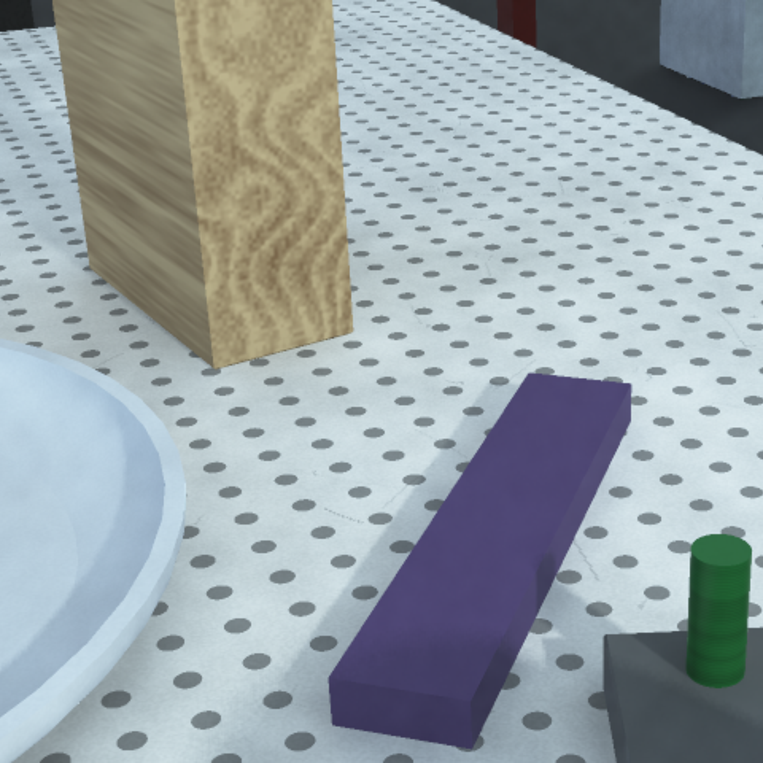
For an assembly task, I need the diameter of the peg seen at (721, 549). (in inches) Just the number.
0.4

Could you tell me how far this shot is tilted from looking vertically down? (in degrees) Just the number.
65

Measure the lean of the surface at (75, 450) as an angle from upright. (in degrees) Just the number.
66

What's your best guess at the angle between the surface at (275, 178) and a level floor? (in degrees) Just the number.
90

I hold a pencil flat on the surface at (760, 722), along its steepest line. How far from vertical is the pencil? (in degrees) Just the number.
90

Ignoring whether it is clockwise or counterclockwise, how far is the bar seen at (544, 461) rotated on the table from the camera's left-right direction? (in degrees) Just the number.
69

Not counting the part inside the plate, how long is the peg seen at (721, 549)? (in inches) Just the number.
1.0

